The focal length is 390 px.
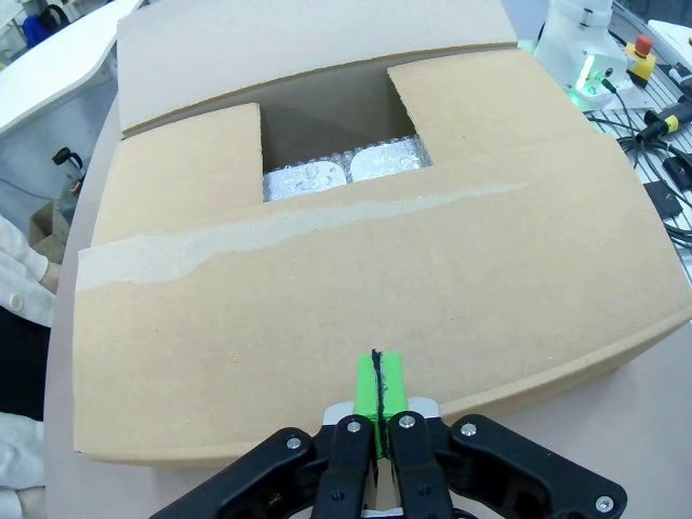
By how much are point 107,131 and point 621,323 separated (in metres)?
0.595

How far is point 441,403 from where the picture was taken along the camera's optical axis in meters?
0.153

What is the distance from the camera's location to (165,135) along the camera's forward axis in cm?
26.3

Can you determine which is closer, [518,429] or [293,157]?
[518,429]

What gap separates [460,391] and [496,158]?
0.127 m

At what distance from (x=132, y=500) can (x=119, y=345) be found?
0.163 meters

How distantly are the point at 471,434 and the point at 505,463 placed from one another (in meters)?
0.014

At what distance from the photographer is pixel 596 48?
1.624 ft

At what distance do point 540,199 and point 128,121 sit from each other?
0.302 metres

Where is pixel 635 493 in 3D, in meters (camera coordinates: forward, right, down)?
(0.190, 0.209, 0.165)

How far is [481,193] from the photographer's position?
7.62 inches

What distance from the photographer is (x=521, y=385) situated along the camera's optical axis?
0.502 feet

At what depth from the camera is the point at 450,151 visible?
0.225 meters

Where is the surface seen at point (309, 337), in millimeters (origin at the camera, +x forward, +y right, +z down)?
(169, -15, 32)

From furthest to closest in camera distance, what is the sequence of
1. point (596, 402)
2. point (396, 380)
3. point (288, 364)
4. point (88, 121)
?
point (88, 121) > point (596, 402) > point (288, 364) > point (396, 380)

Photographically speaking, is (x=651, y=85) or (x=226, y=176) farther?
(x=651, y=85)

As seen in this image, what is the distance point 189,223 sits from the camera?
0.203 meters

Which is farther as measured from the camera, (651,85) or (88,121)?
(88,121)

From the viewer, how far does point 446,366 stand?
16.0 centimetres

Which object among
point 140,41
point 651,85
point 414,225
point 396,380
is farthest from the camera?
point 651,85

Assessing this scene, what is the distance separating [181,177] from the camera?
23.7cm

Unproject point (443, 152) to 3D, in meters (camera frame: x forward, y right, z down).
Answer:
(0.225, 0.060, -0.067)

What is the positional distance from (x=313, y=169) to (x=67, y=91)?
0.737 meters
